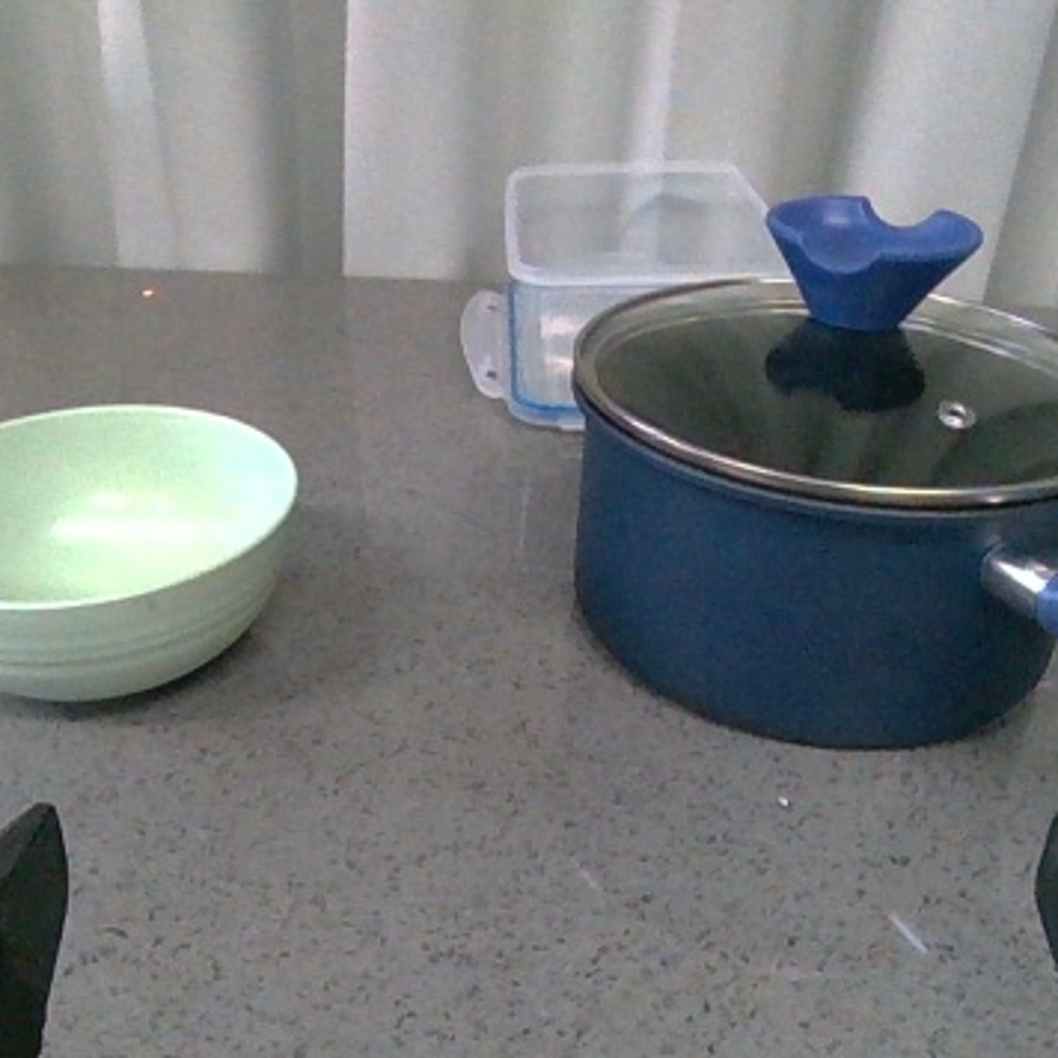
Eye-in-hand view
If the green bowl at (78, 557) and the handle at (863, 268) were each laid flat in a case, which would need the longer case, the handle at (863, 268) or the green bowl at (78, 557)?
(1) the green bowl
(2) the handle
(1)
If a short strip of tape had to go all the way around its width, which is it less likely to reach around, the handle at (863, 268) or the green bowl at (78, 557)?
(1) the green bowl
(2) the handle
(1)
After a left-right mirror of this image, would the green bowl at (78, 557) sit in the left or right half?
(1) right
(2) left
(1)
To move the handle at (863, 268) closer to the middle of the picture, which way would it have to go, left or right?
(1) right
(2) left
(2)
